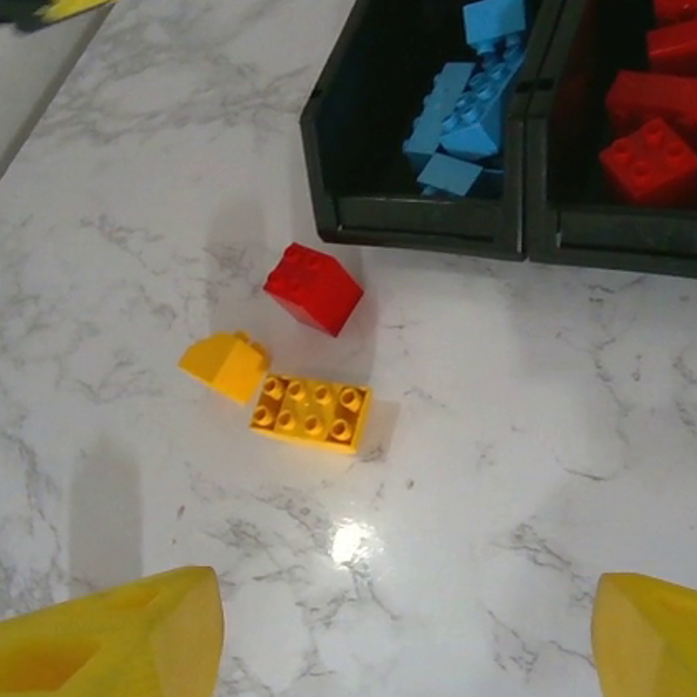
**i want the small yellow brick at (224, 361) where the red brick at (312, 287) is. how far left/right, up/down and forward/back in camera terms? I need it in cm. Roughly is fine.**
right 5; up 4; back 1

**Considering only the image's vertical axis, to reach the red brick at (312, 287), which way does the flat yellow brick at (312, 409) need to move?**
up

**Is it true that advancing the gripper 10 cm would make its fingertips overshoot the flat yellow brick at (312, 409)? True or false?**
false

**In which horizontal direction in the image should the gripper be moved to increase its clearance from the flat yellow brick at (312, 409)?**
right

